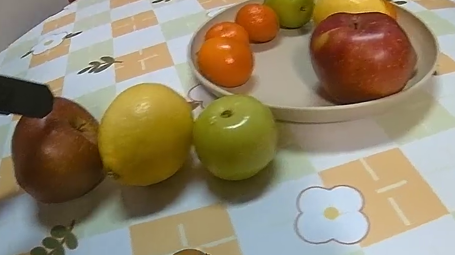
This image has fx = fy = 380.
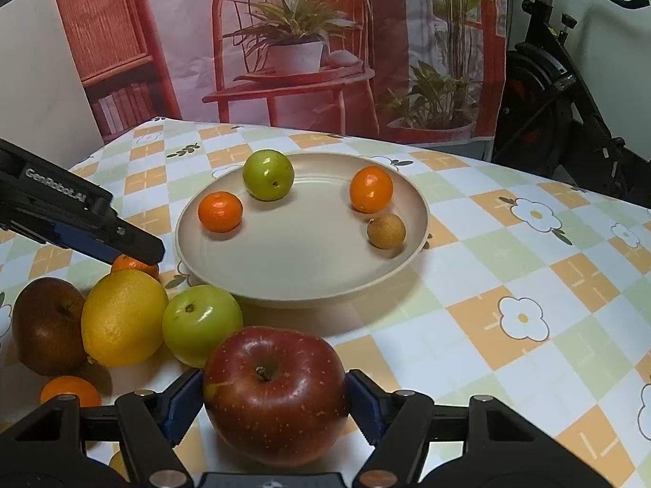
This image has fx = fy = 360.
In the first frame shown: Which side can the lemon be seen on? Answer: Left.
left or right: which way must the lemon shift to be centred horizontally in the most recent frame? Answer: Right.
